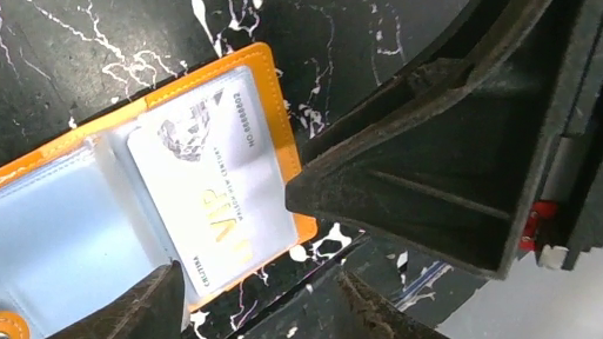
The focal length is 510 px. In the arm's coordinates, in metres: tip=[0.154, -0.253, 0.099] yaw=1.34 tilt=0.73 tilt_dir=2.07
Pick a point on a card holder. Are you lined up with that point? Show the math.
Card holder: at (152, 191)
Where the gripper would land if lowered vertically: (155, 197)
Error right in the image: about -0.002 m
Error up in the image: about 0.003 m
Image right, in the arm's axes = (cos(yaw), sin(yaw)) = (cos(1.34), sin(1.34)) = (0.229, 0.973)
Image up, in the arm's axes = (-sin(yaw), cos(yaw)) = (-0.973, 0.229)
Move = error right * image right + error up * image up = -0.002 * (0.229, 0.973) + 0.003 * (-0.973, 0.229) = (-0.003, -0.001) m
New position = tip + move = (0.154, -0.253) + (-0.003, -0.001) = (0.151, -0.254) m
Length of the move = sqrt((-0.003)^2 + (-0.001)^2) = 0.003 m
Lined up (within 0.02 m)? 0.003 < 0.02, so yes
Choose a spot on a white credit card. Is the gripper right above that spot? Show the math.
White credit card: at (200, 145)
Where the gripper would land if lowered vertically: (155, 197)
Error right in the image: about 0.020 m
Error up in the image: about 0.018 m
Image right, in the arm's axes = (cos(yaw), sin(yaw)) = (cos(1.34), sin(1.34)) = (0.229, 0.973)
Image up, in the arm's axes = (-sin(yaw), cos(yaw)) = (-0.973, 0.229)
Move = error right * image right + error up * image up = 0.020 * (0.229, 0.973) + 0.018 * (-0.973, 0.229) = (-0.013, 0.024) m
New position = tip + move = (0.154, -0.253) + (-0.013, 0.024) = (0.141, -0.229) m
Length of the move = sqrt((-0.013)^2 + 0.024^2) = 0.027 m
Lined up (within 0.02 m)? 0.027 >= 0.02, so no
